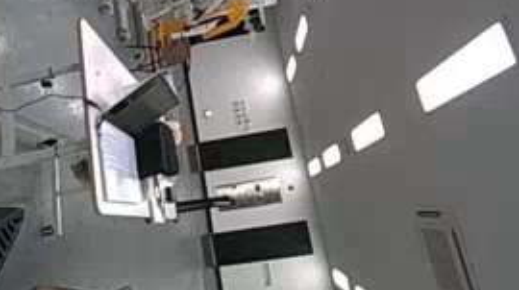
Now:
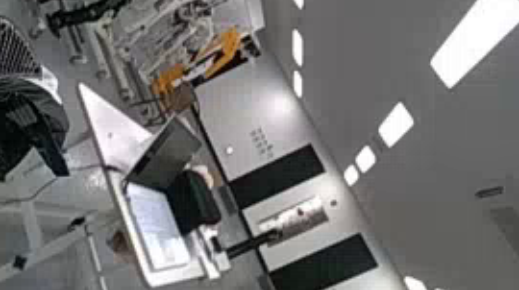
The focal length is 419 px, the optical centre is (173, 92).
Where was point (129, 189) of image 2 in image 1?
[103, 125]
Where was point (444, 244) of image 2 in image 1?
[376, 249]
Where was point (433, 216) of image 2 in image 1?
[375, 222]
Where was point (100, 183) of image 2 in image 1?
[78, 113]
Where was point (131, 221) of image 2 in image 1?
[97, 154]
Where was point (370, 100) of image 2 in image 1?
[352, 103]
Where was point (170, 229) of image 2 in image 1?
[130, 170]
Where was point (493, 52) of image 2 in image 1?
[474, 90]
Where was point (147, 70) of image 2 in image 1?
[150, 15]
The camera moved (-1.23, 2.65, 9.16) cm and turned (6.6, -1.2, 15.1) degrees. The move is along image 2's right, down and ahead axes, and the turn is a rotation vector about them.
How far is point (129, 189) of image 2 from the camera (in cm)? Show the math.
Match in image 1: (103, 125)
Lens distortion: small
Without the rotation = (103, 125) rotated by (-6.6, 1.2, -15.1) degrees = (128, 190)
Shift in x = 128 - 129 = -1 px, too small to triangulate
Estimated depth: about 114.1 cm
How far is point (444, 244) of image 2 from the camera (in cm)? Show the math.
Match in image 1: (376, 249)
Lens distortion: small
Without the rotation = (376, 249) rotated by (-6.6, 1.2, -15.1) degrees = (439, 244)
Shift in x = 439 - 444 = -5 px, too small to triangulate
Estimated depth: about 517.1 cm
